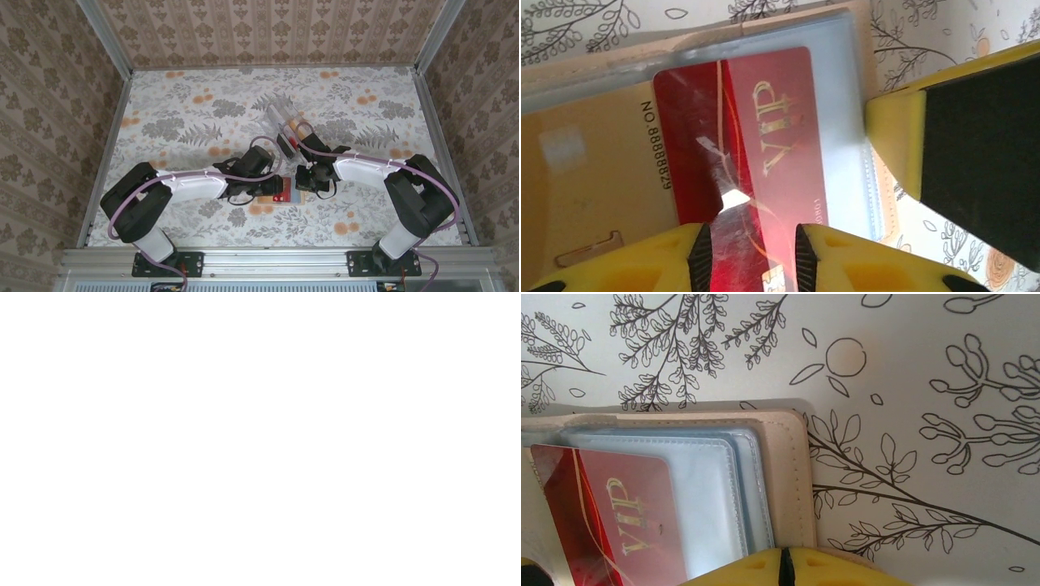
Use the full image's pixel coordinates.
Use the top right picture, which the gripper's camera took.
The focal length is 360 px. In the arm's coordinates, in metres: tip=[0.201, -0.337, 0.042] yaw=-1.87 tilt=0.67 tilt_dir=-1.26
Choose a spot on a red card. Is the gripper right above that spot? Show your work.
Red card: at (744, 135)
Going straight down, the gripper lands at: (722, 218)
Gap right in the picture ≈ 0.007 m
Gap up in the picture ≈ 0.024 m
Picture right, in the arm's axes = (cos(yaw), sin(yaw)) = (cos(-1.87), sin(-1.87)) = (-0.295, -0.956)
Picture up, in the arm's axes = (-sin(yaw), cos(yaw)) = (0.956, -0.295)
Move = gap right × picture right + gap up × picture up = 0.007 × (-0.295, -0.956) + 0.024 × (0.956, -0.295) = (0.021, -0.014) m
Target = tip + move = (0.201, -0.337) + (0.021, -0.014) = (0.222, -0.351) m
Distance to move = √(0.021² + (-0.014)²) = 0.025 m
Lined up (within 0.02 m)? 0.025 ≥ 0.02, so no
